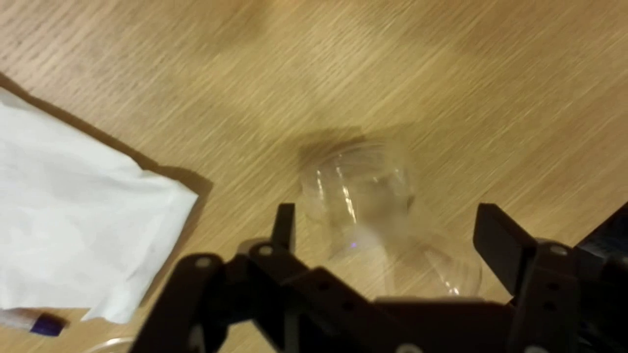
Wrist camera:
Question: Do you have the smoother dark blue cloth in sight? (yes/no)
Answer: no

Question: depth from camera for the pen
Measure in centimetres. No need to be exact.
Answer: 21

